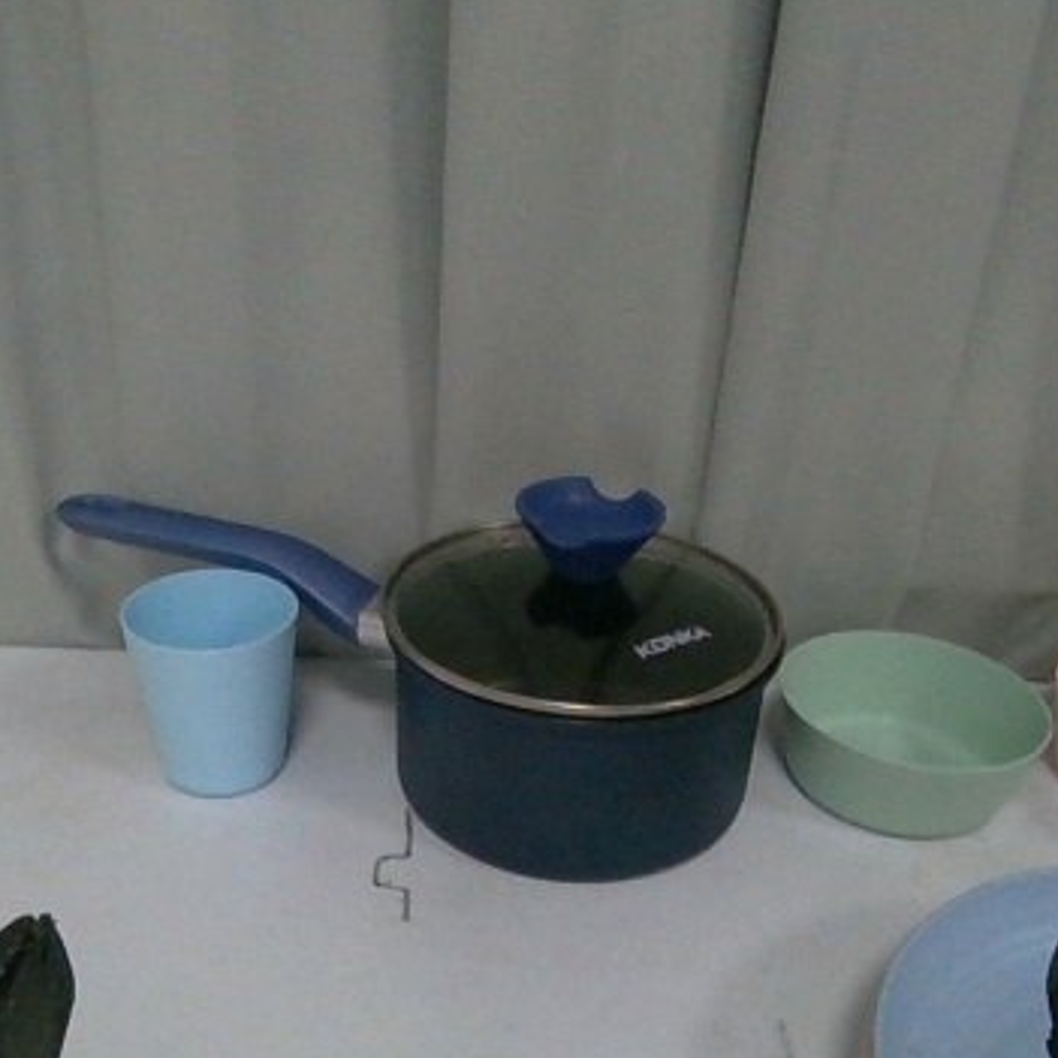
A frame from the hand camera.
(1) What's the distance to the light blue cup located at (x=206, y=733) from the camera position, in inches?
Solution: Roughly 20.7 in.
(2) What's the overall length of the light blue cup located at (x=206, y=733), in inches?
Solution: Roughly 4.0 in.
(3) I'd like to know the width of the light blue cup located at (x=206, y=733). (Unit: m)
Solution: Roughly 0.065 m.
